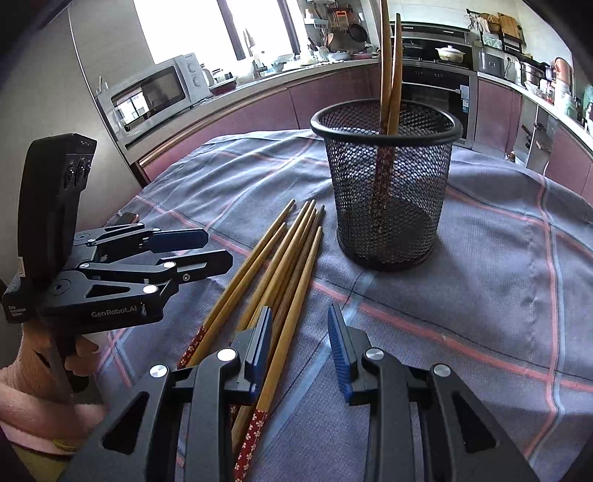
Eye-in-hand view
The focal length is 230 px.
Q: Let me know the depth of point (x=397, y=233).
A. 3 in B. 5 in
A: B
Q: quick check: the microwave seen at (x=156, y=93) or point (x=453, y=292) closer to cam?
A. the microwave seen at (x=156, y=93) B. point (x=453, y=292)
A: B
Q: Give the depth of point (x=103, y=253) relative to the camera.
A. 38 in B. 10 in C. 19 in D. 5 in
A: D
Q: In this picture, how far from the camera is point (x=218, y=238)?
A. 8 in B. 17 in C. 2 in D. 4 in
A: A
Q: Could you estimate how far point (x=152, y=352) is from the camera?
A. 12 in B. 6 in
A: B
